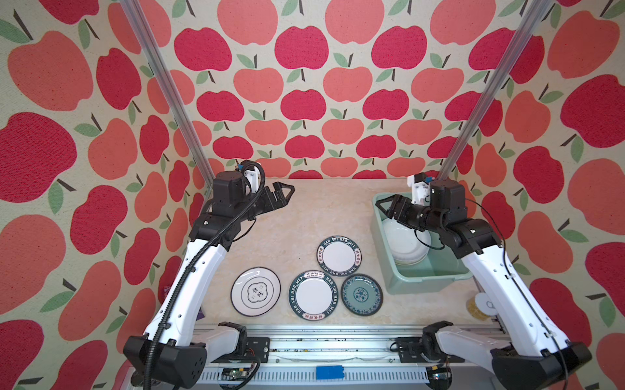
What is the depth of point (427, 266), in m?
0.941
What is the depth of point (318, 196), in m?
1.182
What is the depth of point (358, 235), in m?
1.033
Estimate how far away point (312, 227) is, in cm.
106.5
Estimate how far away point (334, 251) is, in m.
0.976
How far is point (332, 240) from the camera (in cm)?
99.9
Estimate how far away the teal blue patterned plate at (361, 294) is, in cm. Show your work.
Actual size: about 15.1 cm
Endpoints: (361, 272), (361, 316)
Size in pixels = 316 - 272 = 44 px
Focal length: about 240 px
Depth = focal length * actual size / size in pixels = 240 * 15.1 / 44 = 82.4 cm
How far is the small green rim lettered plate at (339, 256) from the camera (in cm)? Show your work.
Actual size: about 17.3 cm
Endpoints: (339, 235), (339, 276)
Size in pixels = 276 - 235 = 41 px
Depth = focal length * actual size / size in pixels = 240 * 17.3 / 41 = 101.3 cm
